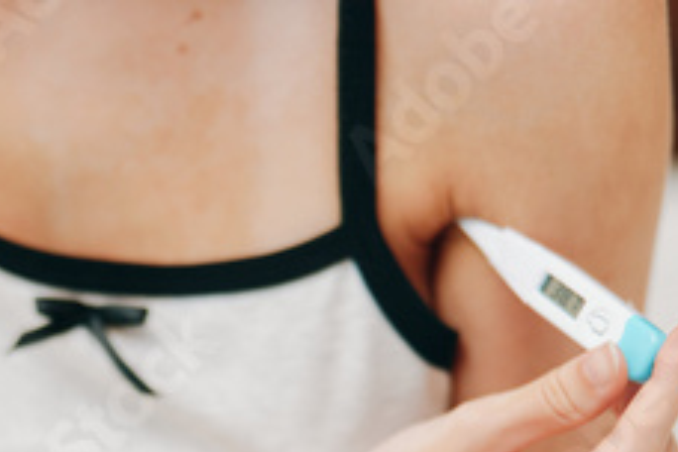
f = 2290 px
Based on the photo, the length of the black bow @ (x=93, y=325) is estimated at 0.053 meters.
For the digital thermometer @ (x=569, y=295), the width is 0.020 meters.
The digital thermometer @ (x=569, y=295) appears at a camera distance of 0.776 meters.
